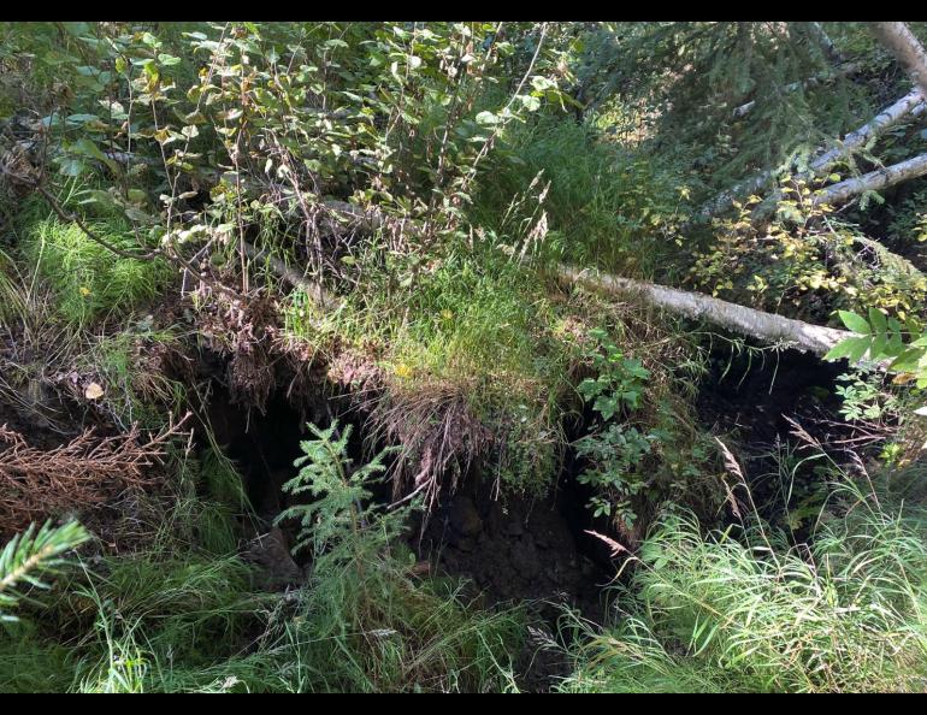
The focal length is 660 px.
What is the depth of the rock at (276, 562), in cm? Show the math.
Edge pixels: (258, 535), (284, 590)
Actual size: about 26.5 cm
Apparent size = sqrt((284 - 258)^2 + (590 - 535)^2) = 61 px
Depth = focal length * actual size / apparent size = 660 * 26.5 / 61 = 286.7 cm
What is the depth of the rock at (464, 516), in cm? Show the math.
Edge pixels: (466, 496), (466, 536)
Actual size: about 19.7 cm
Apparent size = 536 - 496 = 40 px
Depth = focal length * actual size / apparent size = 660 * 19.7 / 40 = 325.1 cm
